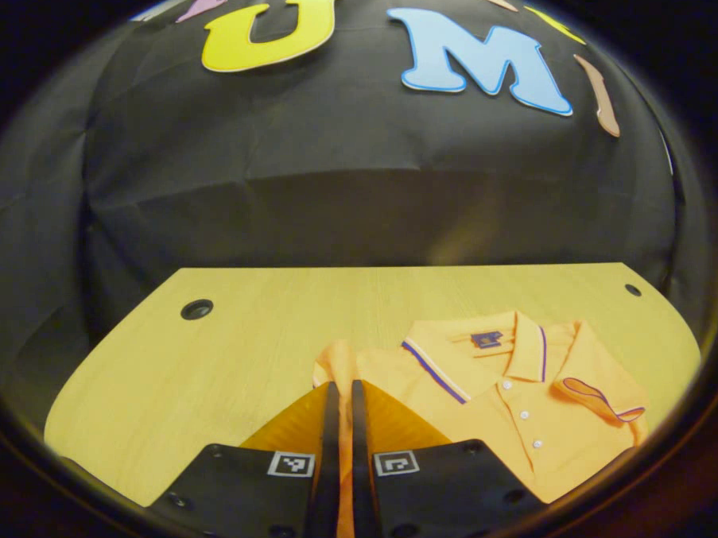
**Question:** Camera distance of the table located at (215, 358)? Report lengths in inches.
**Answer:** That's 9.0 inches.

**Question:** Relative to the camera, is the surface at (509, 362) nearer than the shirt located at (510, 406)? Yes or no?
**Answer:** no

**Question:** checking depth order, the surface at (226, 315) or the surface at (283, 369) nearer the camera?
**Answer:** Closer: the surface at (283, 369)

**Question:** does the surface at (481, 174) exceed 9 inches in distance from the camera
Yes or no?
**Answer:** yes

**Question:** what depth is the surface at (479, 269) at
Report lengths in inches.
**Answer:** Approximately 15.4 inches.

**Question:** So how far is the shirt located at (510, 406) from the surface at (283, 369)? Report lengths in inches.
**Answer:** About 8.5 inches apart.

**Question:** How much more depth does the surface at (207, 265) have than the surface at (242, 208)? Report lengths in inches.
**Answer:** My estimate is 2.5 inches.

